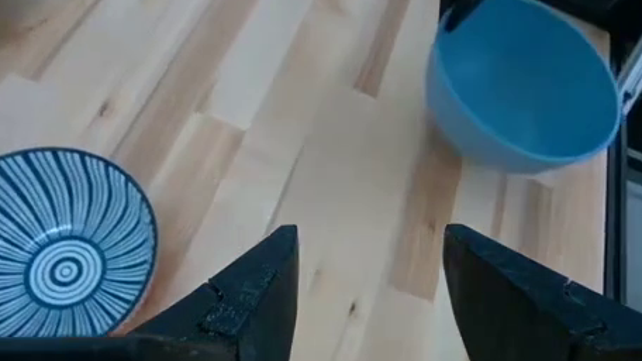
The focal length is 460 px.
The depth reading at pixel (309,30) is 16.2 in.
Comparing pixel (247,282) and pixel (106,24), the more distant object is pixel (106,24).
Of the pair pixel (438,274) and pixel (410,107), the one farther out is pixel (410,107).
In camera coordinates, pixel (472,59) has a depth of 14.5 in.
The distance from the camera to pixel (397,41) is 16.9 in.
